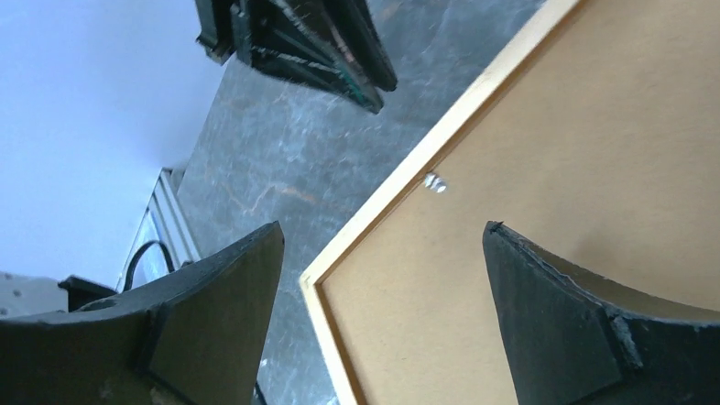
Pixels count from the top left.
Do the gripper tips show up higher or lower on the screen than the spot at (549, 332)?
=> The gripper tips are higher in the picture.
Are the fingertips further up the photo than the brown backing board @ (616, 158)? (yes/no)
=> No.
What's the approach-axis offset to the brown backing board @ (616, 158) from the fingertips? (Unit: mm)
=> Roughly 39 mm ahead of the tips.
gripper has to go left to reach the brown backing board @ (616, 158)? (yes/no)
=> no
